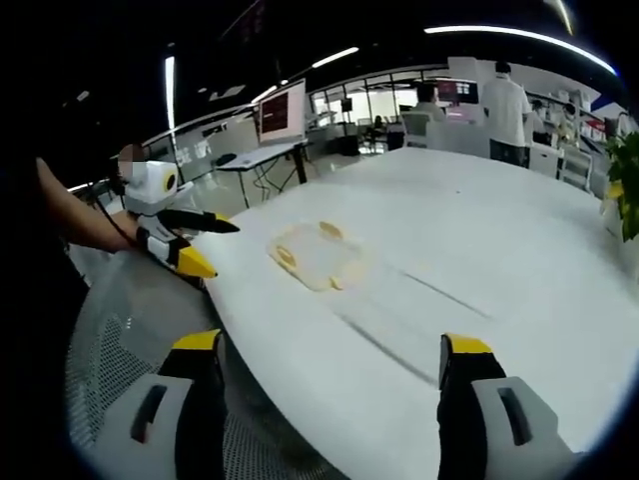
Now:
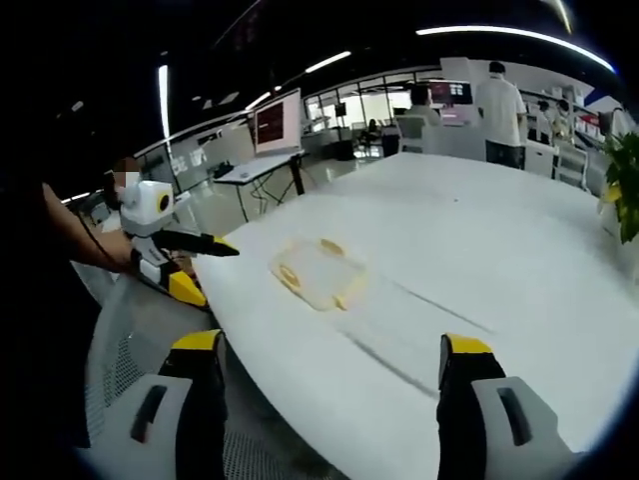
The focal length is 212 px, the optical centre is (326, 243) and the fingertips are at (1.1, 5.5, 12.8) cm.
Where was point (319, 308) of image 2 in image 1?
[315, 289]
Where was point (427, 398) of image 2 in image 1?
[427, 386]
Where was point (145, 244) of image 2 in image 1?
[151, 222]
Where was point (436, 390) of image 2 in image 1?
[436, 382]
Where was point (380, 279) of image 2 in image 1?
[379, 263]
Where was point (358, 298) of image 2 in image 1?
[355, 279]
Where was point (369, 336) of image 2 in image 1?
[366, 318]
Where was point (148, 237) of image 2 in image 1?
[154, 216]
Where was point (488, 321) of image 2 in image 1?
[487, 307]
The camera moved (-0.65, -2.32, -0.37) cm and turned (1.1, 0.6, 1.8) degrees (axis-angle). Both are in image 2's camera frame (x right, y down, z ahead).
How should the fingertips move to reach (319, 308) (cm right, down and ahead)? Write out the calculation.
In image 1: (315, 289)
Lens distortion: too large to triangulate
Depth ≈ 29.8 cm
Right of the camera ≈ -1.0 cm
Down from the camera ≈ 9.5 cm
Offset = (right, down, depth) - fingertips = (-1.0, 9.5, 29.8) - (1.1, 5.5, 12.8) = (-2.1, 4.0, 17.0) cm
Between the fingers? no
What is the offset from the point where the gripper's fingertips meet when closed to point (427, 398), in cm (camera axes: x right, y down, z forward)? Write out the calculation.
In image 1: (427, 386)
Lens distortion: too large to triangulate
Depth ≈ 15.4 cm
Right of the camera ≈ 10.3 cm
Down from the camera ≈ 15.8 cm
Offset = (right, down, depth) - fingertips = (10.3, 15.8, 15.4) - (1.1, 5.5, 12.8) = (9.2, 10.3, 2.6) cm
Between the fingers? no
